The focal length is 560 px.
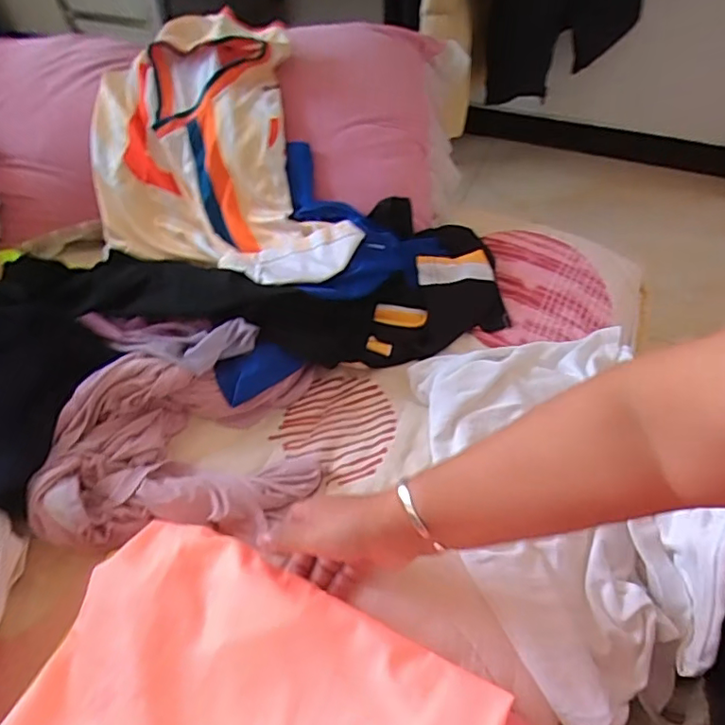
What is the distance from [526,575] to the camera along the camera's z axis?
0.476 metres

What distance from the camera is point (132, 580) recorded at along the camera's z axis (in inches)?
17.39

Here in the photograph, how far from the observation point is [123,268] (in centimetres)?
69.4

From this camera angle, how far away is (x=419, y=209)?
76.4 centimetres

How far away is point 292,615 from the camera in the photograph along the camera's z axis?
0.434m

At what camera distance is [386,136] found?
2.444 feet

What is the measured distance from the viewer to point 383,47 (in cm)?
88.5

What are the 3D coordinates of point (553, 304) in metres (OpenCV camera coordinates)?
(0.245, -0.074, 0.708)

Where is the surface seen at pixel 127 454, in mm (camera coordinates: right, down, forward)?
(-232, 91, 553)

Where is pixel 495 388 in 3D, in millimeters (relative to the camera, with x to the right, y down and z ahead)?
(141, 27, 585)

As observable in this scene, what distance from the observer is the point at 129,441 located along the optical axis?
1.828ft

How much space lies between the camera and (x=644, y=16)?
1396mm

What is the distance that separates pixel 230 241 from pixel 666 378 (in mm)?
544

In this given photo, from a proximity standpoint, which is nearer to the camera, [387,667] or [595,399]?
[595,399]

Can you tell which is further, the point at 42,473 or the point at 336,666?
the point at 42,473

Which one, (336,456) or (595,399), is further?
(336,456)

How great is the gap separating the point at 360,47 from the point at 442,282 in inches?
15.93

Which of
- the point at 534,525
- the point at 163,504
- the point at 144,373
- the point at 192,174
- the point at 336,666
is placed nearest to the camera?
the point at 534,525

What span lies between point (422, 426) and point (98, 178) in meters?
0.555

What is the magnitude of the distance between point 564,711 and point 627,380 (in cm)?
28.8

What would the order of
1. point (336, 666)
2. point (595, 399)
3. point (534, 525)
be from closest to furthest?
1. point (595, 399)
2. point (534, 525)
3. point (336, 666)

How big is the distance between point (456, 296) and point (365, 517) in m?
0.359

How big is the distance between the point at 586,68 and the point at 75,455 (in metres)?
1.658
